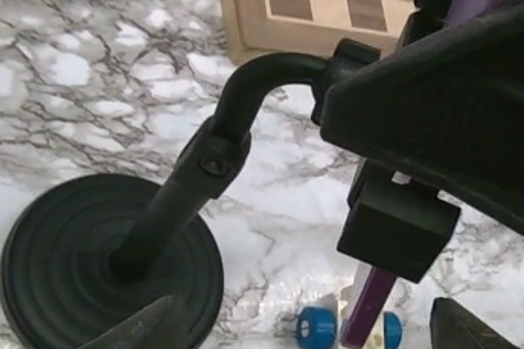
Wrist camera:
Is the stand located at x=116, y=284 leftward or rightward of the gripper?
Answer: Left
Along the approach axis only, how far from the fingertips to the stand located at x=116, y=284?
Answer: 3.8 in
